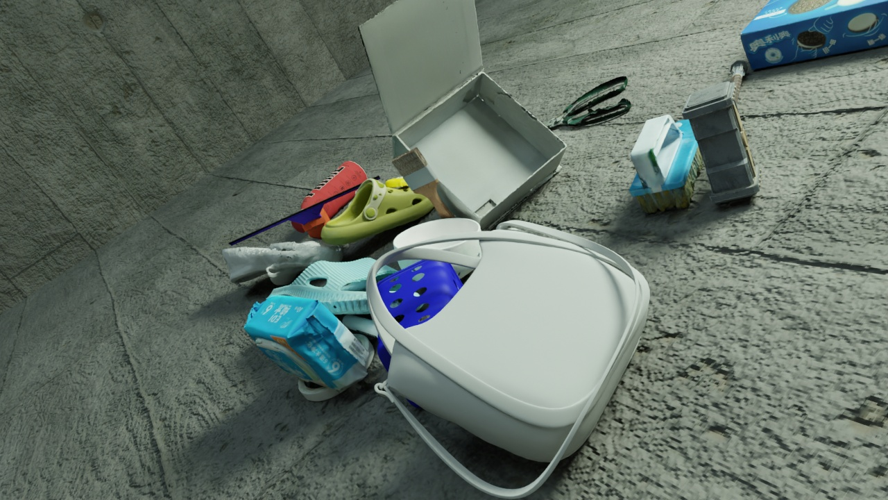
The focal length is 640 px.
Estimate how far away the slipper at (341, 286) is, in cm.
78.0
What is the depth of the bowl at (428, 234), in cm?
74.7
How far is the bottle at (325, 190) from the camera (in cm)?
121.1
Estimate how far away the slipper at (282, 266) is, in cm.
101.9
